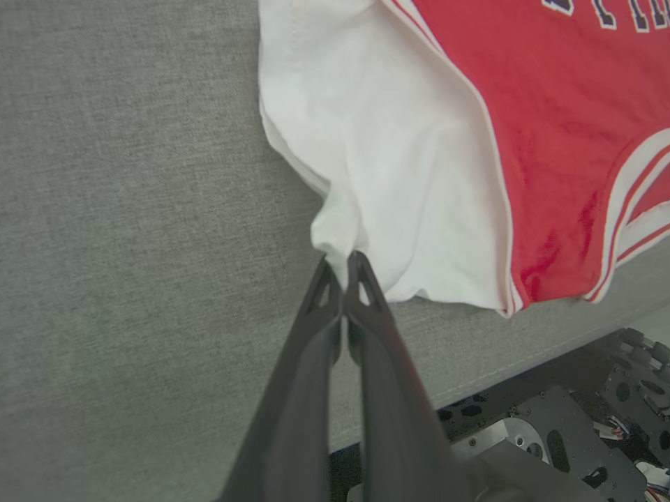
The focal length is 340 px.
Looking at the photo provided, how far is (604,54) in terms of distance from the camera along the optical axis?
18.5cm

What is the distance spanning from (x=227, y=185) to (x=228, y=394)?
0.260ft

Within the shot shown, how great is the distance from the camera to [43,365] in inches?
4.33

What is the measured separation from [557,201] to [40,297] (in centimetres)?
22.8

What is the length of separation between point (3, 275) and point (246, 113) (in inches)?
3.86

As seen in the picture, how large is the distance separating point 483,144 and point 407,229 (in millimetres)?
59

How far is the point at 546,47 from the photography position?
0.17m

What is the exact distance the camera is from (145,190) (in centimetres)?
11.8

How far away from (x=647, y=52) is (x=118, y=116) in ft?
0.94

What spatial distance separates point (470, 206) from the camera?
16.0 centimetres

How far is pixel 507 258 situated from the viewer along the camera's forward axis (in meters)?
0.16

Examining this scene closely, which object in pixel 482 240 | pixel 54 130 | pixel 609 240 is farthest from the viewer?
pixel 609 240

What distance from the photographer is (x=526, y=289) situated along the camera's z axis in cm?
17.2

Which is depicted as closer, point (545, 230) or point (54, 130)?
point (54, 130)

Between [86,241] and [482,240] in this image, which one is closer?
[86,241]

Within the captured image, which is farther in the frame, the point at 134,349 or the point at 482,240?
the point at 482,240

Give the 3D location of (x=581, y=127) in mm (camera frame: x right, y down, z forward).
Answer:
(134, -67, 180)

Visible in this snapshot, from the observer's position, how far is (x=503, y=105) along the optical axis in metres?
0.16

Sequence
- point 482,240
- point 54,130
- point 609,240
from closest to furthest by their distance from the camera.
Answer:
point 54,130 → point 482,240 → point 609,240

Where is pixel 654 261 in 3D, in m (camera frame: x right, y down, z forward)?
(0.195, 0.007, 0.203)

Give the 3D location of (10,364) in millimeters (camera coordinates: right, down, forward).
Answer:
(-106, 38, 107)

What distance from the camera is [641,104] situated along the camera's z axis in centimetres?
19.6

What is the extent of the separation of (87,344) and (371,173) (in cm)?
12.2
